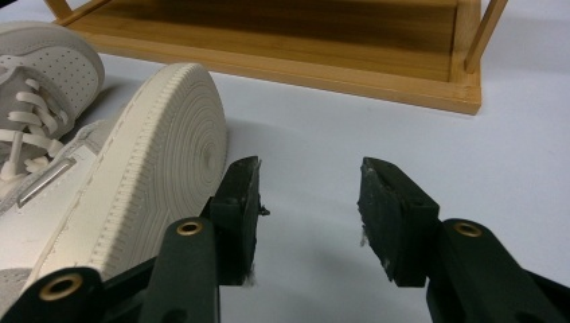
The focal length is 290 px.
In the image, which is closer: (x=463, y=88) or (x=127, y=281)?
(x=127, y=281)

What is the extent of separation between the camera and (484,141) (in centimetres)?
18.3

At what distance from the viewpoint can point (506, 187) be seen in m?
0.161

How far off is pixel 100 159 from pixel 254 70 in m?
0.164

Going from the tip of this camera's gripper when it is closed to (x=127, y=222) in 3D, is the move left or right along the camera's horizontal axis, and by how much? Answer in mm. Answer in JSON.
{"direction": "left", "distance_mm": 62}

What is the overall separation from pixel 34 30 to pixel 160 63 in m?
0.104

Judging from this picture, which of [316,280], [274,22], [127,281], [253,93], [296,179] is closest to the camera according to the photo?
[127,281]

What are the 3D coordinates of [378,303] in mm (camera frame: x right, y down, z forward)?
(42, 64, 131)

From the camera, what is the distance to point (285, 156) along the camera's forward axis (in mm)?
192

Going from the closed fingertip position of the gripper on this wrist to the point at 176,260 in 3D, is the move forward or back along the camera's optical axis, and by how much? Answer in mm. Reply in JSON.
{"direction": "back", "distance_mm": 54}

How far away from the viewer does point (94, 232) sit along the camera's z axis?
0.094 metres

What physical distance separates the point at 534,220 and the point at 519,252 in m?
0.022

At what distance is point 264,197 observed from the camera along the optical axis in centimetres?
17.3

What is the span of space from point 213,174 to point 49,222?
0.085 m

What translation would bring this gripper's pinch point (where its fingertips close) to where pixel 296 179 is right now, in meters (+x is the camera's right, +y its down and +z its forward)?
(-0.002, 0.005, 0.067)

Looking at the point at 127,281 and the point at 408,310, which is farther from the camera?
the point at 408,310

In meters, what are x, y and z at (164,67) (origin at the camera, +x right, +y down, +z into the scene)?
(-0.058, -0.045, 0.140)

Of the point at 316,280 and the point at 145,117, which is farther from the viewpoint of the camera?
the point at 316,280

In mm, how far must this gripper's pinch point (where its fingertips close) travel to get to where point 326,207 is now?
58

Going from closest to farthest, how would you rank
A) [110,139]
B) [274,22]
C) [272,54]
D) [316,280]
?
[110,139]
[316,280]
[272,54]
[274,22]

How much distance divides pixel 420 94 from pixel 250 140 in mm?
123

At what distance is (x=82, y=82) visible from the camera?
0.220 meters

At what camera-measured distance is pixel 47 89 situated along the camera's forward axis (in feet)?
0.642

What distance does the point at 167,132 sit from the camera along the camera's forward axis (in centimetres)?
12.2

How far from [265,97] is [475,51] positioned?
155 millimetres

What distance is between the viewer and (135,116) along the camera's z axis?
116 millimetres

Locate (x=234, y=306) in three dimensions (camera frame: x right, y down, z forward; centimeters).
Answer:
(-2.3, 6.8, 13.6)
